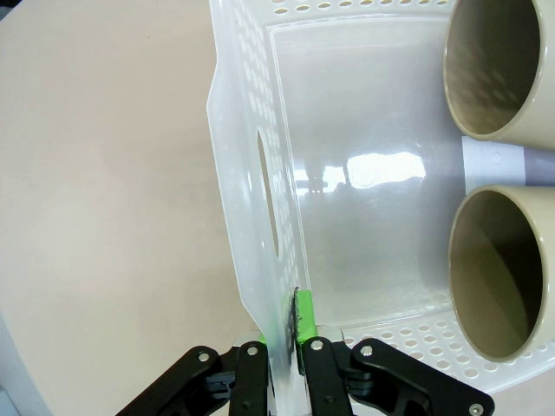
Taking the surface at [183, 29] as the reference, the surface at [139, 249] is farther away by 3.8 cm.
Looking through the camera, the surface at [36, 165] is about 23.2 cm away.
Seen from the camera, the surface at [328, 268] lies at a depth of 19.9 cm.
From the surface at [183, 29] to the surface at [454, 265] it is 23.2 cm.
